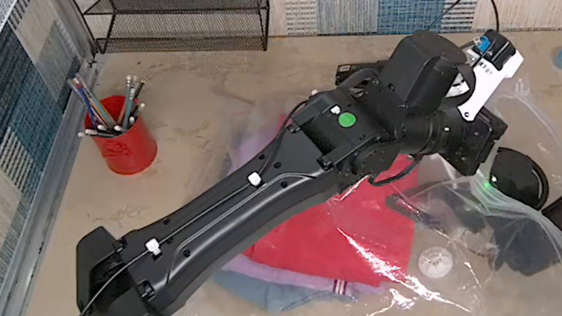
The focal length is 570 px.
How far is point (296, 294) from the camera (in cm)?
86.1
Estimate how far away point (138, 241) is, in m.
0.454
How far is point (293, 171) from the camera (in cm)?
47.9
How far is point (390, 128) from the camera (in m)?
0.526
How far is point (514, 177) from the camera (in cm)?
78.0
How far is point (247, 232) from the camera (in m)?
0.559
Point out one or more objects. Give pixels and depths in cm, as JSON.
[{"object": "pens in cup", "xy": [130, 105], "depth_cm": 94.0}, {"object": "red pen cup", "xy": [132, 152], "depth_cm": 98.6}]
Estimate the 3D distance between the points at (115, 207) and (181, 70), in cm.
31.9
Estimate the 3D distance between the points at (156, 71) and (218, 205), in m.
0.797
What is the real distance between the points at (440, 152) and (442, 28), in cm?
71.2
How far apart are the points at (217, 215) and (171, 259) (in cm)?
4.7
